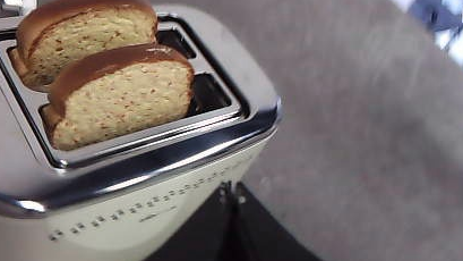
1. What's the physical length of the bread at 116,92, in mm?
It measures roughly 101mm.
